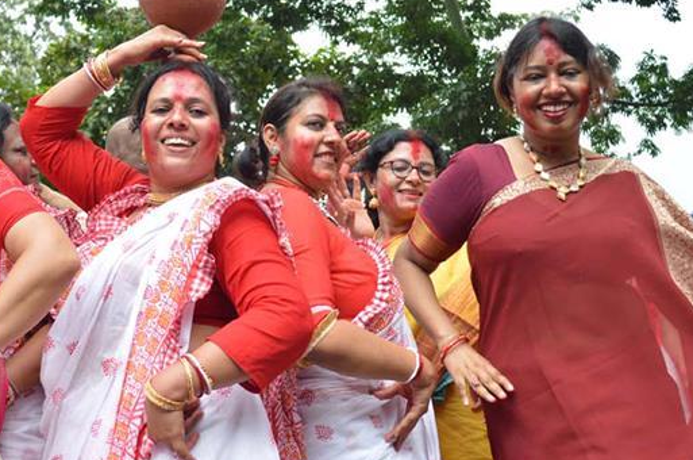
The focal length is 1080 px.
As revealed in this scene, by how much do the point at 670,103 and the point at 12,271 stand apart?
419 inches

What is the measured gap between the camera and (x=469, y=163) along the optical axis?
3617mm

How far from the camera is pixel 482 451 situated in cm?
412

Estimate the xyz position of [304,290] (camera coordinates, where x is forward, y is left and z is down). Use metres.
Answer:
(3.23, 0.13, 0.18)

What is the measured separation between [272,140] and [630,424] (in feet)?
5.45

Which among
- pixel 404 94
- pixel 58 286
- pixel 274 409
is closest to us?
pixel 58 286

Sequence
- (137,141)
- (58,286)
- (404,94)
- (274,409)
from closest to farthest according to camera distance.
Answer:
(58,286) → (274,409) → (137,141) → (404,94)

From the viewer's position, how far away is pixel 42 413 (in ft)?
10.7

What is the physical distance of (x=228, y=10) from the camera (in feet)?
42.5

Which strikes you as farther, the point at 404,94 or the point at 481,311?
the point at 404,94

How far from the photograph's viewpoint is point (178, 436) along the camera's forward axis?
2.73m

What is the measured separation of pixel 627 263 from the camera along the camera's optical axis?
342 cm

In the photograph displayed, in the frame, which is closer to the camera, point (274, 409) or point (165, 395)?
point (165, 395)

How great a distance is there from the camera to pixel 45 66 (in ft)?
50.4

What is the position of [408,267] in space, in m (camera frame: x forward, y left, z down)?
(3.72, -0.21, 0.13)

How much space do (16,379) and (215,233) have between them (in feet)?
2.71

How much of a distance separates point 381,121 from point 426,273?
951 cm

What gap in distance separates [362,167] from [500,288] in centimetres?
178

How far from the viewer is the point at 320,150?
157 inches

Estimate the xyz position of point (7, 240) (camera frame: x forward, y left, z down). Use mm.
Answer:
(2558, 816, 24)

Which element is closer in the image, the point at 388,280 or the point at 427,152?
the point at 388,280

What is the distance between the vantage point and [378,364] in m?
3.28

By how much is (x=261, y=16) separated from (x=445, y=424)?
977 centimetres
